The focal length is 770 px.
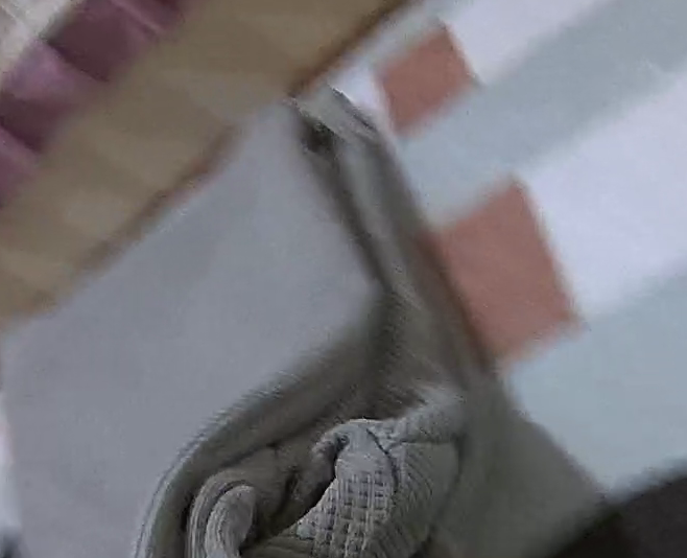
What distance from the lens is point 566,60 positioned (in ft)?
0.940

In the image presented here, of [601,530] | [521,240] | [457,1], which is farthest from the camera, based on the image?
[457,1]

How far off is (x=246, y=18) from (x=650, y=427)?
300 mm

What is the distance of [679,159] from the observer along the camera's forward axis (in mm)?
226

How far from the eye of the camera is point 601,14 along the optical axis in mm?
287

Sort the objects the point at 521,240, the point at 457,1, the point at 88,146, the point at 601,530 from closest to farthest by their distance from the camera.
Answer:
the point at 601,530
the point at 521,240
the point at 457,1
the point at 88,146

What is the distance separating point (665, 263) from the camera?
21.0cm

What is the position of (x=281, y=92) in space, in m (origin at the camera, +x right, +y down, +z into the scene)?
(-0.032, -0.106, 0.431)

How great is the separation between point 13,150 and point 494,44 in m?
0.278

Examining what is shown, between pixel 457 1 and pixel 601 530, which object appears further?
pixel 457 1

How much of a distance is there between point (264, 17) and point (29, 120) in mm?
145

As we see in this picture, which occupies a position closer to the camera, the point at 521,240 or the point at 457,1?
the point at 521,240

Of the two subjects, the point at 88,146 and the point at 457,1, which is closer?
the point at 457,1

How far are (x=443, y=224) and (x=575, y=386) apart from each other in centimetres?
9.4

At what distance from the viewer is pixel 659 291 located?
0.680 feet

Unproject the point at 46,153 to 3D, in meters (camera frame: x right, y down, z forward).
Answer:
(-0.172, -0.081, 0.439)

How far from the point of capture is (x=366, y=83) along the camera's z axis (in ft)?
1.245

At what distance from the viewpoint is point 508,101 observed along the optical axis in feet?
0.973

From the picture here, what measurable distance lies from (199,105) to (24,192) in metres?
0.127

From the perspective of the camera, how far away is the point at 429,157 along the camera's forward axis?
0.314 metres

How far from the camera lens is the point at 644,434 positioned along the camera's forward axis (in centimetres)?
18.7

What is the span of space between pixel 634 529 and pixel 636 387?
0.039 metres

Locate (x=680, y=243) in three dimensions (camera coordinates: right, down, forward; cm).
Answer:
(9.6, -1.4, 21.0)
